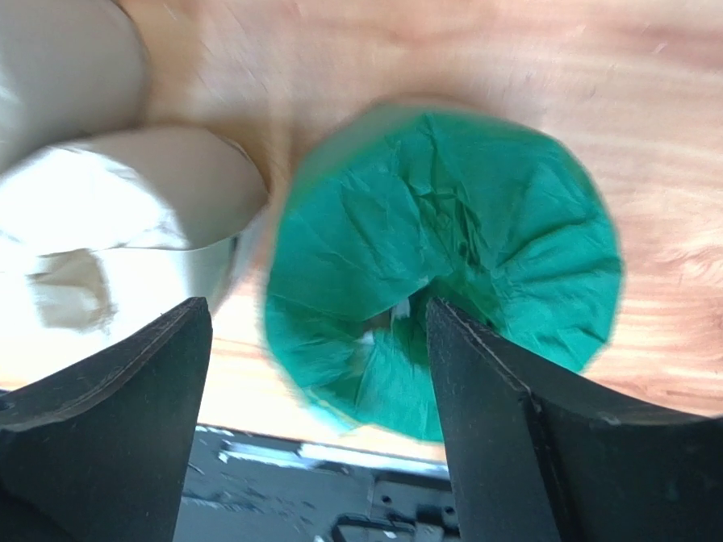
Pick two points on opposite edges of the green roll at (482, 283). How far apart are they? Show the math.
Physical size ≈ 10.8 cm
Endpoints: (276, 241), (615, 311)
Size in pixels = √((615 - 276)² + (311 - 241)²) = 346 px
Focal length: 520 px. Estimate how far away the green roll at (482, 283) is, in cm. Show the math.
Depth = focal length · physical size / size in pixels = 520 · 10.8 / 346 = 16.2 cm
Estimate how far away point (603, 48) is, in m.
0.239
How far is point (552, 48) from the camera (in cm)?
24.3
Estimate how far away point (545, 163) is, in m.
0.150
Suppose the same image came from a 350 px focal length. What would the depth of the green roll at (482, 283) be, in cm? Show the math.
Depth = focal length · physical size / size in pixels = 350 · 10.8 / 346 = 10.9 cm
